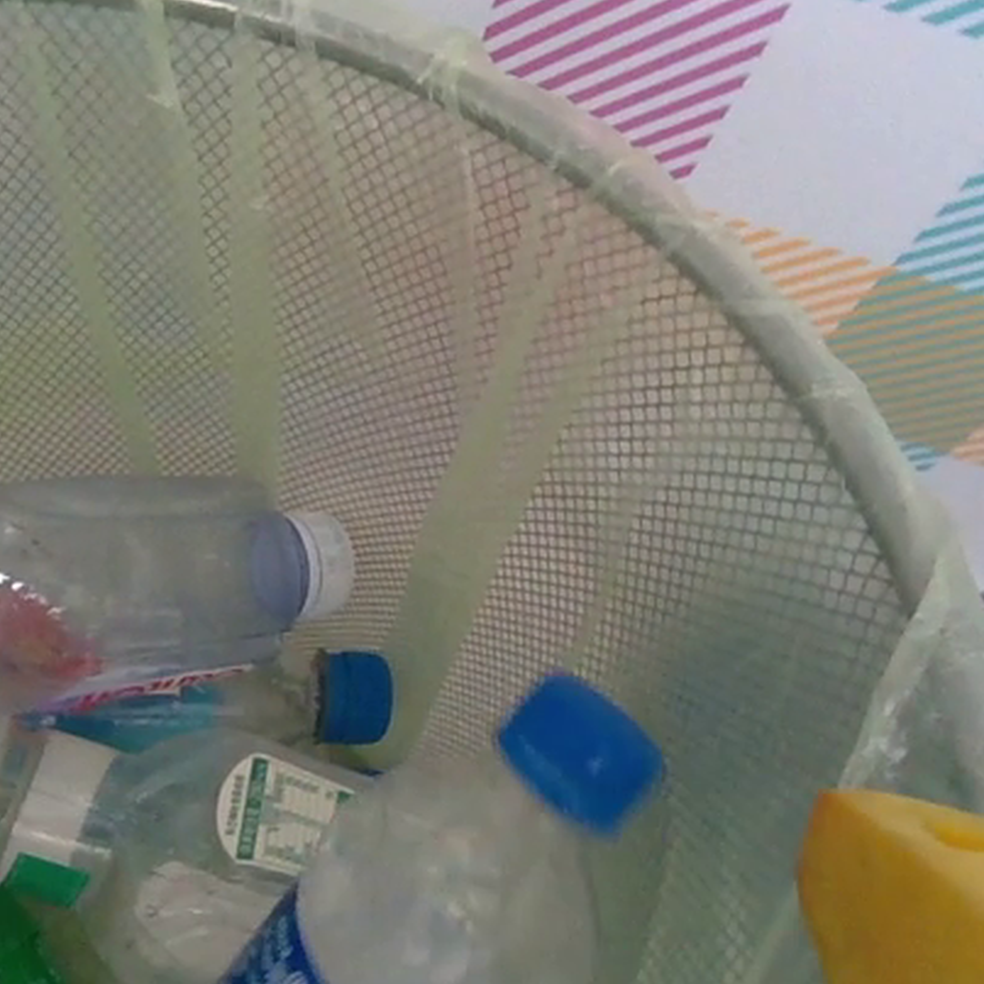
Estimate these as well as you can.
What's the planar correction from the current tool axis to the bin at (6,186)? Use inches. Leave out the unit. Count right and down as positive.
-3.1, -1.6
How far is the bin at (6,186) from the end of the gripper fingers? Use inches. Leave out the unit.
6.7
